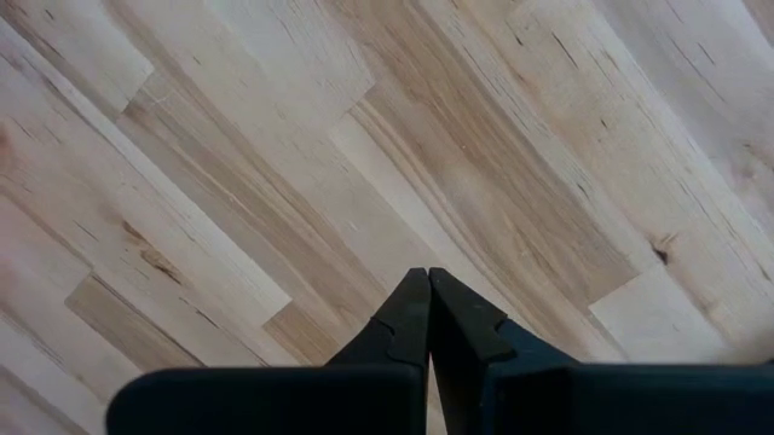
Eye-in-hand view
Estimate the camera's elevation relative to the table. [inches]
About 8.1 inches
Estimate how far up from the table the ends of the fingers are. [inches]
About 4.3 inches
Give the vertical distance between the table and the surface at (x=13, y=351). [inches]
About 0.0 inches
